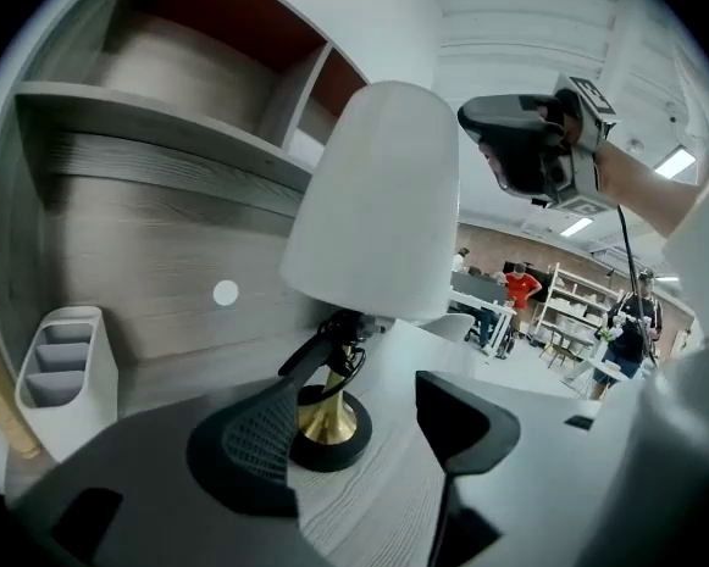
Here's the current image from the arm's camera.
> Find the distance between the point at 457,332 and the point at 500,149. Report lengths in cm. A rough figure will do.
94cm
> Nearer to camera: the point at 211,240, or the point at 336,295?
the point at 336,295
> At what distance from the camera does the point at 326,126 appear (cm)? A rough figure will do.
36cm
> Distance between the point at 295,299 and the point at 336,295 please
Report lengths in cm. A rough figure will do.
38cm
